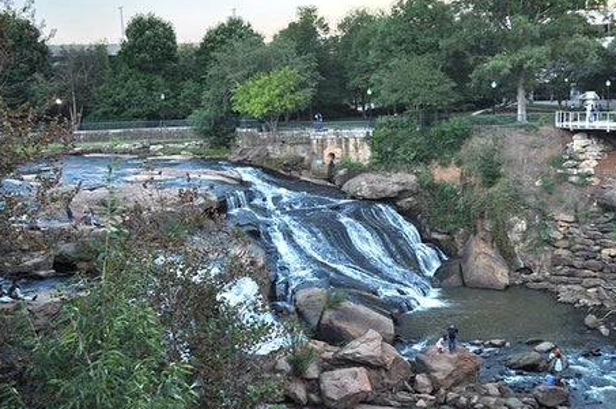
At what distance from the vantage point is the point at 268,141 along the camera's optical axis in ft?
163

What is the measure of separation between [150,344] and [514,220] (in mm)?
29656

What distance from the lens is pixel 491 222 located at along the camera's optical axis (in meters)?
36.3

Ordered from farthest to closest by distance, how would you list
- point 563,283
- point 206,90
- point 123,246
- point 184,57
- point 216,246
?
point 184,57 > point 206,90 > point 563,283 > point 216,246 > point 123,246

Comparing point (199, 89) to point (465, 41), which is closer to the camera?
point (465, 41)

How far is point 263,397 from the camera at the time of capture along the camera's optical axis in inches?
512

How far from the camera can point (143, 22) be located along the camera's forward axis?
227ft

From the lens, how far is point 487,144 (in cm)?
4001

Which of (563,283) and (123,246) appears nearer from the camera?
(123,246)

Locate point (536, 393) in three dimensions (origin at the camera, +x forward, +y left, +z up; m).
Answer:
(21.15, -6.81, -5.64)

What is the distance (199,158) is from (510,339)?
3117 cm

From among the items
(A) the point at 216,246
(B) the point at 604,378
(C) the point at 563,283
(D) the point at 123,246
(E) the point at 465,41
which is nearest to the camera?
(D) the point at 123,246

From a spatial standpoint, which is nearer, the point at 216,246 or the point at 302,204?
the point at 216,246

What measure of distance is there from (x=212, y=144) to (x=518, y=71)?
23.4 m

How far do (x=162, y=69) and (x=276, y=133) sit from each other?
24748 millimetres

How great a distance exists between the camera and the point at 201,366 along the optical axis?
1197cm

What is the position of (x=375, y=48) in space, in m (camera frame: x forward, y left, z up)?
(52.20, -4.88, 11.13)

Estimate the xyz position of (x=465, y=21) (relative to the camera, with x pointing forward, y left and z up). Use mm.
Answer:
(45187, -9820, 11411)

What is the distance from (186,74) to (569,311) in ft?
167

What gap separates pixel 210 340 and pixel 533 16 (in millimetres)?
39781

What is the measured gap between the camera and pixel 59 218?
29.7m

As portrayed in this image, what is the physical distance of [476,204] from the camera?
3716 cm

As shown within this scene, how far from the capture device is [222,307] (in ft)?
44.3
